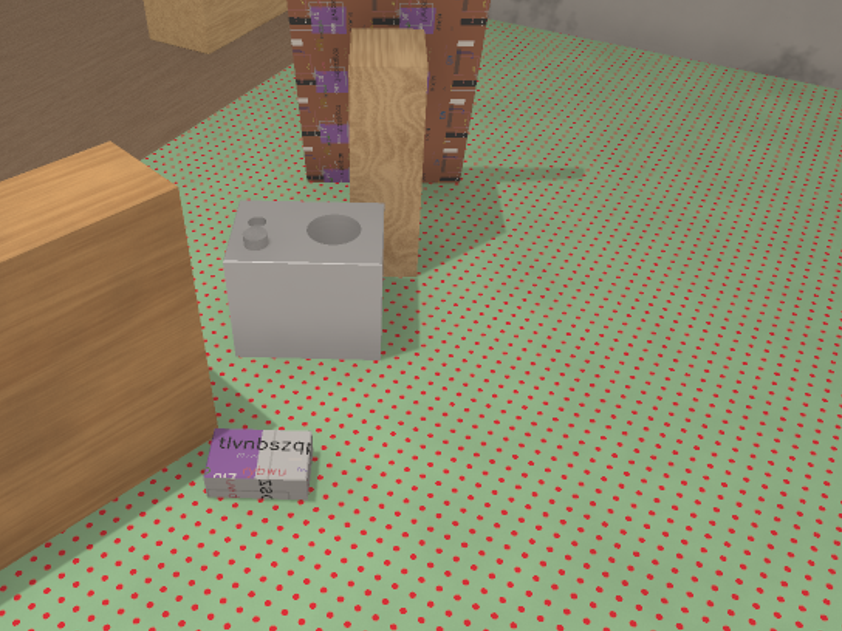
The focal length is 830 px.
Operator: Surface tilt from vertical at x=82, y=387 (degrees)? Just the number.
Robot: 0
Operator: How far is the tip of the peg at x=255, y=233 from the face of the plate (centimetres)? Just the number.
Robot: 0.7
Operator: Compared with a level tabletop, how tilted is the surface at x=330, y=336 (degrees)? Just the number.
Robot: 90
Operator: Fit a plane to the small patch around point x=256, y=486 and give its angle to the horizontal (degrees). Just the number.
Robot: 89
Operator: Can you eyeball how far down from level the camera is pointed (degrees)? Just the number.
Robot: 40
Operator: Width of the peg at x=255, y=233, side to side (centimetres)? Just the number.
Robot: 1.4
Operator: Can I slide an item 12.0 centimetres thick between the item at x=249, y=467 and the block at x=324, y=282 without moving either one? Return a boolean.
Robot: False
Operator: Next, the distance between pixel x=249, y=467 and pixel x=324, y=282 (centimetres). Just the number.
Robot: 11.6
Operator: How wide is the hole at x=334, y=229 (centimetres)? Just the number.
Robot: 3.3
